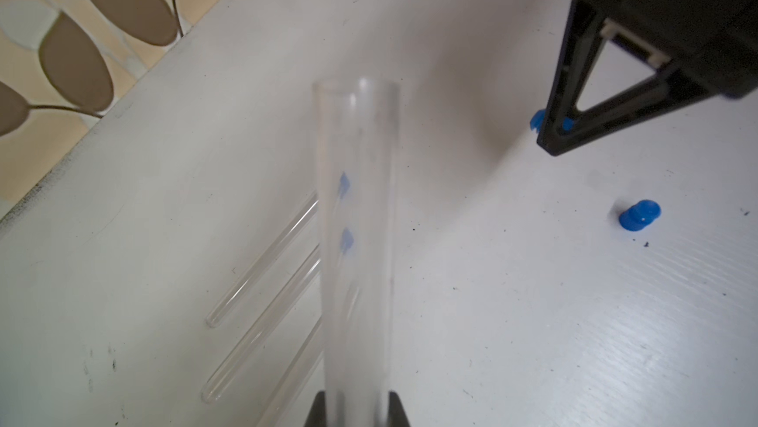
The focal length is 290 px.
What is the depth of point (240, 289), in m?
0.254
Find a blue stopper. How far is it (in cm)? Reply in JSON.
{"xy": [645, 210], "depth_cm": 19.8}
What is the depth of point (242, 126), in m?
0.325
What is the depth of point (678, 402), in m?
0.173
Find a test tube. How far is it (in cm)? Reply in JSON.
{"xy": [287, 236], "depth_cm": 26.3}
